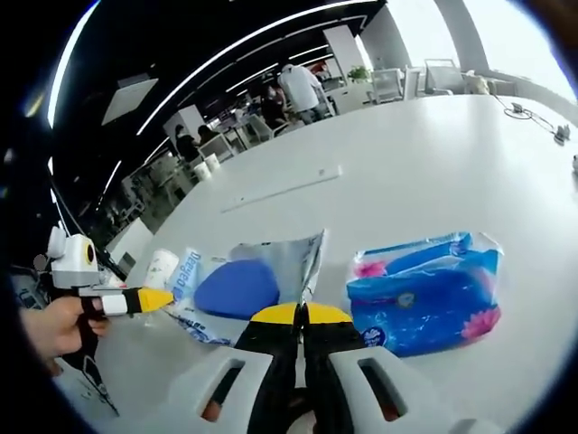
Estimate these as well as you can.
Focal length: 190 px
Please report the distance between the lens and the surface at (281, 170).
A. 84 centimeters
B. 49 centimeters
C. 28 centimeters
D. 145 centimeters
B
Length of the straight line joining the surface at (158, 210) and the surface at (234, 61)?
A. 217 centimeters
B. 306 centimeters
C. 433 centimeters
C
Please compare the surface at (145, 231) and the surface at (280, 132) and say which is nearer to the camera.
A. the surface at (145, 231)
B. the surface at (280, 132)
A
which is deeper the surface at (158, 210) or the surface at (235, 177)
A. the surface at (158, 210)
B. the surface at (235, 177)
A
Which is at a greater distance from the camera, the surface at (424, 115) or the surface at (234, 61)?
A. the surface at (234, 61)
B. the surface at (424, 115)
A
distance from the surface at (424, 115) to the surface at (235, 177)?
A. 68 centimeters
B. 105 centimeters
C. 251 centimeters
D. 162 centimeters
A
What is the Euclidean distance between the surface at (281, 170) and the surface at (145, 231)?
A. 87 centimeters
B. 40 centimeters
C. 190 centimeters
D. 416 centimeters
C
